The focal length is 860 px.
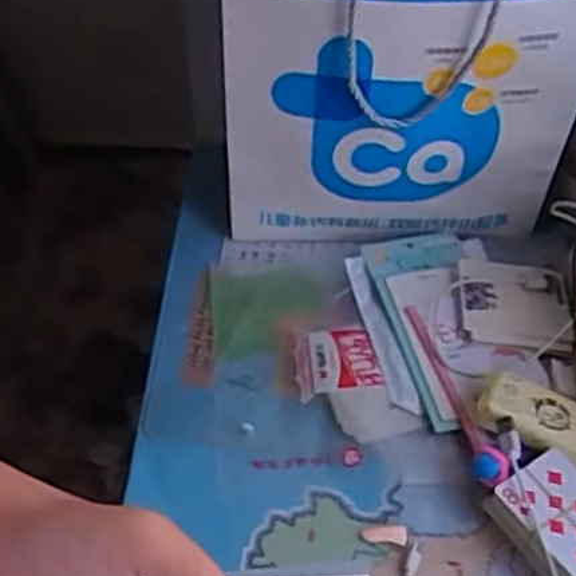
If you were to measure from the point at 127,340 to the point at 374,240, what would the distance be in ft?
2.884

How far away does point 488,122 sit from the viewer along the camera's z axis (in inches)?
25.56

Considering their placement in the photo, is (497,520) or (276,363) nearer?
(497,520)

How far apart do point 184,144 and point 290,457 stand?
1152 mm

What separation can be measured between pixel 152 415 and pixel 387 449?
17.9cm

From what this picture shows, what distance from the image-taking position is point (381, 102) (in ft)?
2.031

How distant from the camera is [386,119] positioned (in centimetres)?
62.8

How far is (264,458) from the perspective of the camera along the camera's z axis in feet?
2.029

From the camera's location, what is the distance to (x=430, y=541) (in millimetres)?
579

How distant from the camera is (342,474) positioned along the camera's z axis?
1.995ft

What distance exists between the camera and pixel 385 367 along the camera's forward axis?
25.76 inches

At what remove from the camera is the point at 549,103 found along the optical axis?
64.0 centimetres

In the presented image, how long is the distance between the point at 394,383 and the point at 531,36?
0.842 feet

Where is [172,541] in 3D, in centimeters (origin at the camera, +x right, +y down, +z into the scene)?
(-4.1, 8.9, 29.1)

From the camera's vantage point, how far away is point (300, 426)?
2.074 feet

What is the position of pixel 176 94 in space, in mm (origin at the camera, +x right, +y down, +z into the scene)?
(-205, -345, 1580)

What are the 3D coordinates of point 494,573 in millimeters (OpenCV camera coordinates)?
(139, 194, 570)

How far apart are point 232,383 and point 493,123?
0.275m

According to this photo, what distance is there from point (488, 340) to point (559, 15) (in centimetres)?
23.1
